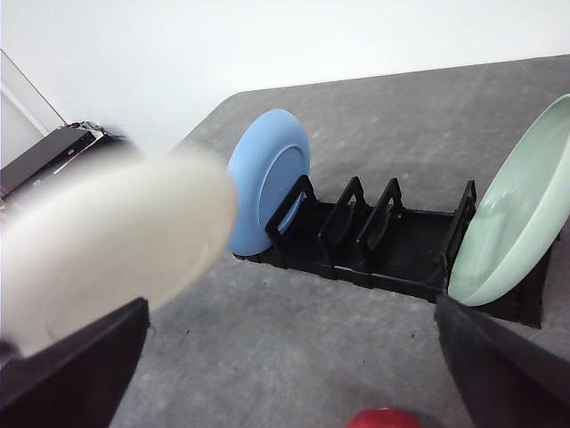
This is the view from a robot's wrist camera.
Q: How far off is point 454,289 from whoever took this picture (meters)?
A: 0.396
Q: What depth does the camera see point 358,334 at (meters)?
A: 0.435
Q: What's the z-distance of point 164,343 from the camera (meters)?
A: 0.545
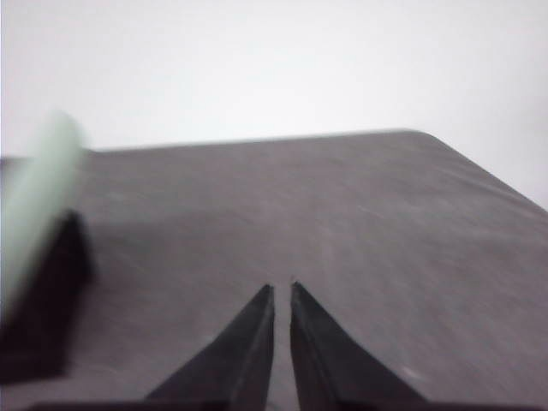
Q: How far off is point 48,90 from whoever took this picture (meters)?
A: 0.623
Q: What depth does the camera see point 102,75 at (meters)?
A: 0.627
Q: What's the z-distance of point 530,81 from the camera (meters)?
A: 0.766
